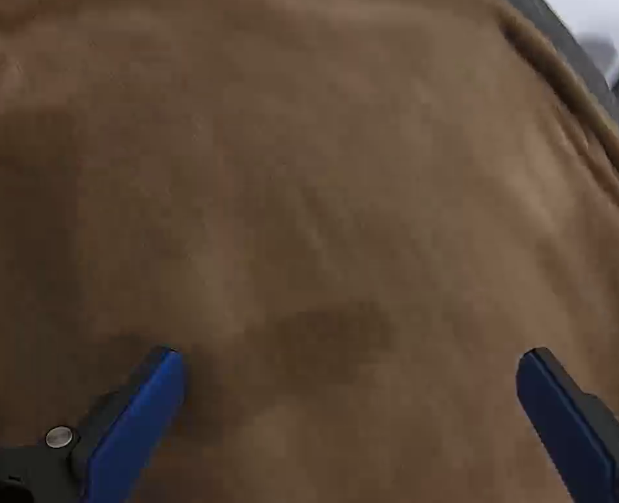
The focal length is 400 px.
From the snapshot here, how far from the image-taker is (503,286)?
172 mm

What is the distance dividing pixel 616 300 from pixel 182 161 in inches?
10.19

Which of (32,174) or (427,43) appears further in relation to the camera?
(427,43)

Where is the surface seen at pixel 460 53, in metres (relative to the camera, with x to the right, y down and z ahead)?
(0.101, -0.136, 0.234)

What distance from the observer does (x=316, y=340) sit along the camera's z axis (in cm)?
13.5

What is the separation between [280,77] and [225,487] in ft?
0.551

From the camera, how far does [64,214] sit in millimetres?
121

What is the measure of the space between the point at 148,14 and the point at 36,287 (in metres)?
0.139

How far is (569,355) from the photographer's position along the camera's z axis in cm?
17.4

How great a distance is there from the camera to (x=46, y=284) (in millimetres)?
111

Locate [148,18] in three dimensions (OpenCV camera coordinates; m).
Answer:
(-0.084, -0.113, 0.162)

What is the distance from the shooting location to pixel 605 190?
9.50 inches

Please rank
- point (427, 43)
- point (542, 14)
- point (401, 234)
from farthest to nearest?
point (542, 14), point (427, 43), point (401, 234)

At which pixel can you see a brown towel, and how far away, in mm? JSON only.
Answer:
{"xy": [294, 182], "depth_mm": 156}

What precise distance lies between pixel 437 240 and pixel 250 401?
0.341ft

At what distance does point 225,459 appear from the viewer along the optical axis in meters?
0.108

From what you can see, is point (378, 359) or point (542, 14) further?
point (542, 14)

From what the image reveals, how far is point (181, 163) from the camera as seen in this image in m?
0.142
